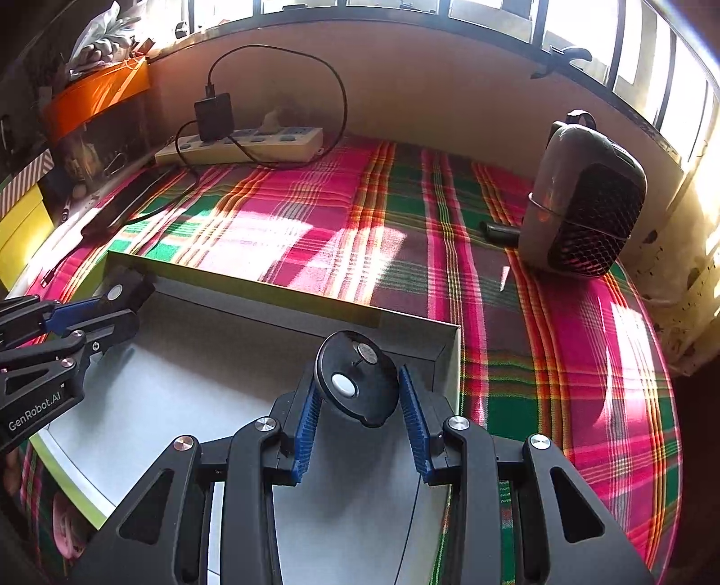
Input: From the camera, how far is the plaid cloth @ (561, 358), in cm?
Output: Roughly 15 cm.
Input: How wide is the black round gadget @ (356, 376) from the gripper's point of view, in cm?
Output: Roughly 4 cm.
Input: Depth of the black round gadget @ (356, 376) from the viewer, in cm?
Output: Roughly 11 cm.
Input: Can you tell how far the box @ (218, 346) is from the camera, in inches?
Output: Roughly 6 in.
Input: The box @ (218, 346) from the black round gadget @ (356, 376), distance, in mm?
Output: Roughly 86 mm.
